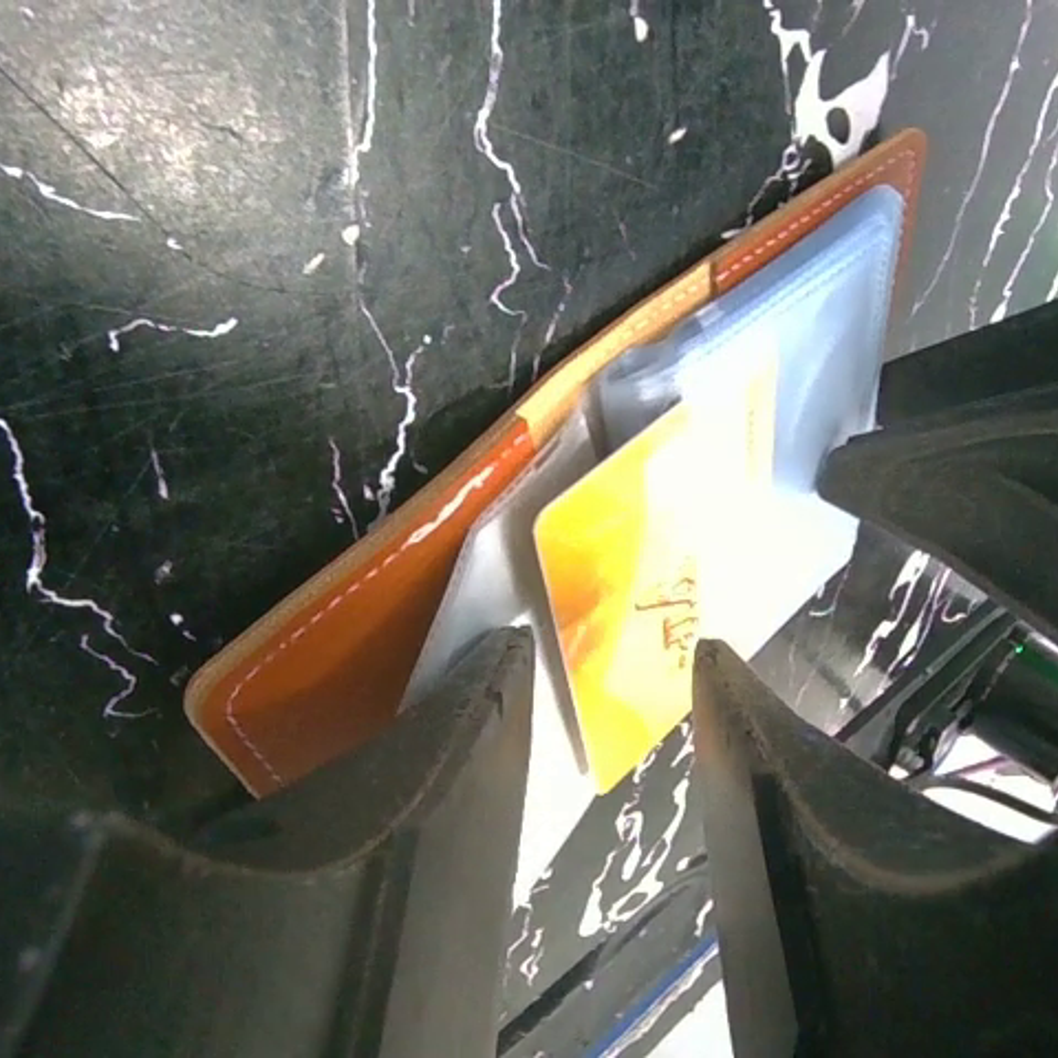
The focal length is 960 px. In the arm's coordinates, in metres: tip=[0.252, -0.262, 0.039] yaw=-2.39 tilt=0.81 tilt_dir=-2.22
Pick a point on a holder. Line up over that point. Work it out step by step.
Holder: pixel (366, 640)
Going straight down, the gripper lands at: (568, 622)
Offset right in the image ≈ -0.030 m
Offset up in the image ≈ 0.013 m
Image right, in the arm's axes = (cos(yaw), sin(yaw)) = (cos(-2.39), sin(-2.39)) = (-0.731, -0.683)
Image up, in the arm's axes = (-sin(yaw), cos(yaw)) = (0.683, -0.731)
Move = offset right · image right + offset up · image up = -0.030 · (-0.731, -0.683) + 0.013 · (0.683, -0.731) = (0.031, 0.011) m
Goal = tip + move = (0.252, -0.262) + (0.031, 0.011) = (0.283, -0.251) m
Length of the move = √(0.031² + 0.011²) = 0.033 m
Lined up to begin with (within 0.02 m)? 0.033 ≥ 0.02, so no
